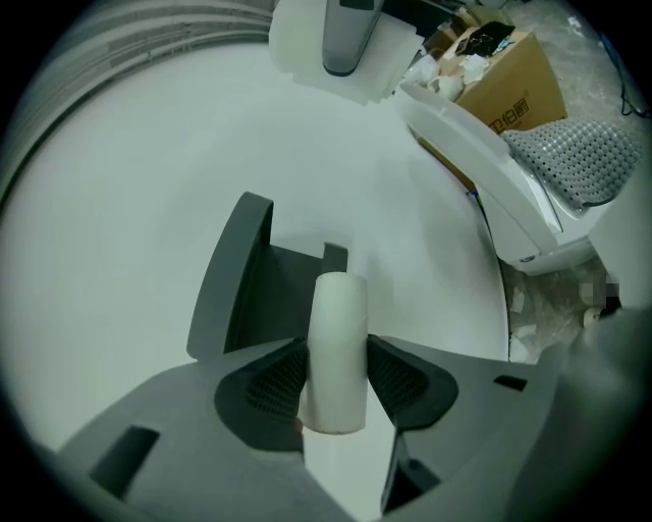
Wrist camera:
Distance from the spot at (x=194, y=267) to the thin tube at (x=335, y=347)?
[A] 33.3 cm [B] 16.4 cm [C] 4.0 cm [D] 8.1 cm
B
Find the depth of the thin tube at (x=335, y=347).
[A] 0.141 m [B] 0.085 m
B
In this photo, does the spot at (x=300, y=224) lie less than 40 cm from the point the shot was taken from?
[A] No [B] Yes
B
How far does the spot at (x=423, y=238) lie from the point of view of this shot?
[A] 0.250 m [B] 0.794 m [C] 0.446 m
A
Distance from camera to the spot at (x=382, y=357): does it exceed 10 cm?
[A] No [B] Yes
A
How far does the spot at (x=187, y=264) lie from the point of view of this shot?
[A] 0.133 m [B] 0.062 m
A
